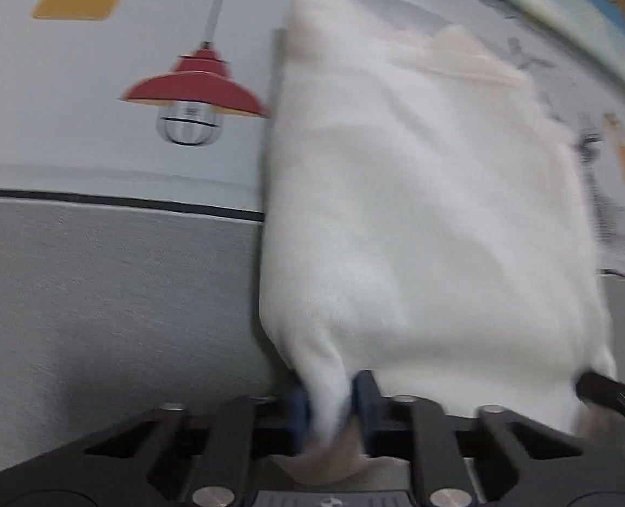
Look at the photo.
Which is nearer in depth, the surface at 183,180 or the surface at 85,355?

The surface at 85,355.

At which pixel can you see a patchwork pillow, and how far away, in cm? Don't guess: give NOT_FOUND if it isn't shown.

NOT_FOUND

